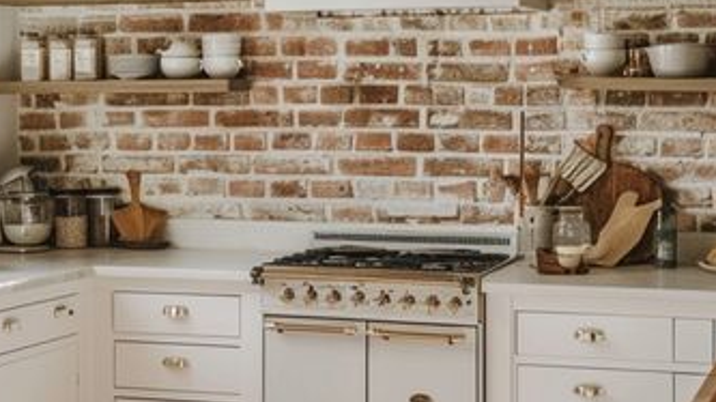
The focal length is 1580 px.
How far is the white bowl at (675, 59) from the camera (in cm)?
491.4
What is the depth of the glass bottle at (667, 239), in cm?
493.4
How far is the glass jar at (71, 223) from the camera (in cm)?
557.8
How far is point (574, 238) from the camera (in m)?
4.863
